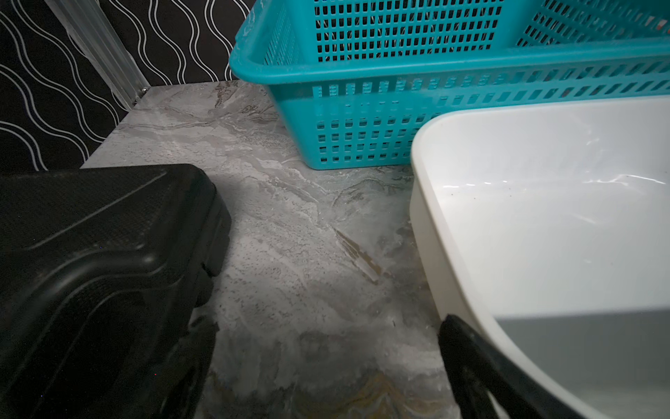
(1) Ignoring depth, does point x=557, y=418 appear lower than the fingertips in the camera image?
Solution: yes
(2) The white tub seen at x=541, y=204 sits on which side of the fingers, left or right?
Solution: right
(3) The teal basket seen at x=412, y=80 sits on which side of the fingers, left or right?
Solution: right
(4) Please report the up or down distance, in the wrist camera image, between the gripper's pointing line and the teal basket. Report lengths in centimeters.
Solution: up by 8.3cm
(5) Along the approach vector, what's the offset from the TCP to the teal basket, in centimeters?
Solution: about 9.8cm
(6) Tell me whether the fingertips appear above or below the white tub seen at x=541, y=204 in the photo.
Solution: below
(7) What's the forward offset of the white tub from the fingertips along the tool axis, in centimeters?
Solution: about 10.2cm
